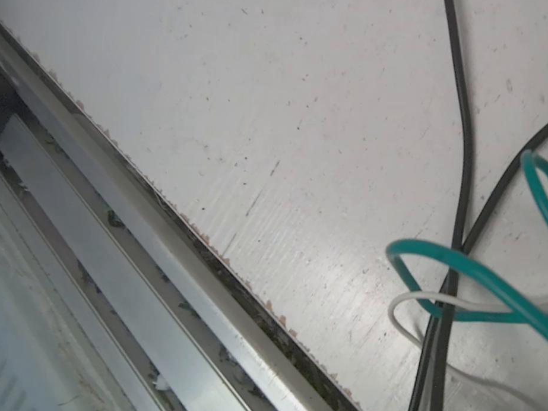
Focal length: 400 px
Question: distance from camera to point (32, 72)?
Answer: 11.2 inches from the camera.

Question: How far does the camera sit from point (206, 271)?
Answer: Depth: 7.1 inches.

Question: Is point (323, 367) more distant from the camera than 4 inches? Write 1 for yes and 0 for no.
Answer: 1

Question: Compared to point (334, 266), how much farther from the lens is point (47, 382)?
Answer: Approximately 2.6 inches.

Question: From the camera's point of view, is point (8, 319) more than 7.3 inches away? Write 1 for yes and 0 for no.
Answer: 1

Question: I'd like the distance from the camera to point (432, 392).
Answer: Point (432, 392) sits about 4.1 inches away.

